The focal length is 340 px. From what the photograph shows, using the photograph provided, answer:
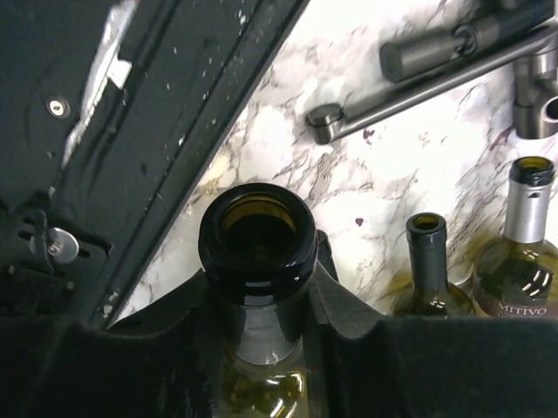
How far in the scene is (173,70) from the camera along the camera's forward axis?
215 mm

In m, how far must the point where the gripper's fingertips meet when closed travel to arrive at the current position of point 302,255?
0.06

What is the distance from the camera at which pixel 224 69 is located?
22.3cm

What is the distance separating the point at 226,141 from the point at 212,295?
16.5cm

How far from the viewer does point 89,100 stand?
0.21m

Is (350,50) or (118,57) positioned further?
(350,50)

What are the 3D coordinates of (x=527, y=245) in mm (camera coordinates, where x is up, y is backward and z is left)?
(-29, -287, -209)

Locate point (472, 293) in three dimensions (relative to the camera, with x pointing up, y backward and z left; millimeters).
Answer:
(-84, -343, -194)

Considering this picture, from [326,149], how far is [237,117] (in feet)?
0.24

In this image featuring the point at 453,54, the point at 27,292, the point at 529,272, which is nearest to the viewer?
the point at 453,54

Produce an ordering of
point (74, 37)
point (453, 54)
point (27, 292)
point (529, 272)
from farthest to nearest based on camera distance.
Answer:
point (529, 272), point (27, 292), point (453, 54), point (74, 37)

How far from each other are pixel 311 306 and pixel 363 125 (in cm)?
17.7

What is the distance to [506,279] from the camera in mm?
300

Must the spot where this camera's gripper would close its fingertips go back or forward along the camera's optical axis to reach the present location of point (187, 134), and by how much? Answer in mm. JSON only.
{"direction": "forward", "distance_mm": 88}

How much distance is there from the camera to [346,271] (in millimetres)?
329

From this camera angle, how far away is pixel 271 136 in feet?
0.82

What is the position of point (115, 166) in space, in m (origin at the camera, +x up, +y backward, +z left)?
(0.031, -0.233, 0.114)

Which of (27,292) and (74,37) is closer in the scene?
(74,37)

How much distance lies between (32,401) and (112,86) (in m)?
0.22

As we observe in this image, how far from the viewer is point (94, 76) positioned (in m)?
0.20

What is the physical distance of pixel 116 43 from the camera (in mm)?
200

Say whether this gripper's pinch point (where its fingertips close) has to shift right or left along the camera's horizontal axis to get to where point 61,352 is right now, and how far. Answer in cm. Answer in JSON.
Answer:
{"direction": "left", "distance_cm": 1.6}

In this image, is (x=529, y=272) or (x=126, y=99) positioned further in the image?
(x=529, y=272)

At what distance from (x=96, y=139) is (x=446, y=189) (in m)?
0.29

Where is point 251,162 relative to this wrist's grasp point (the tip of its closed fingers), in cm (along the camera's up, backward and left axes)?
(5.6, -10.7, 1.7)

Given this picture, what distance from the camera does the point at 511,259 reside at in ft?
0.97

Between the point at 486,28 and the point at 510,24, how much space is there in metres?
0.02
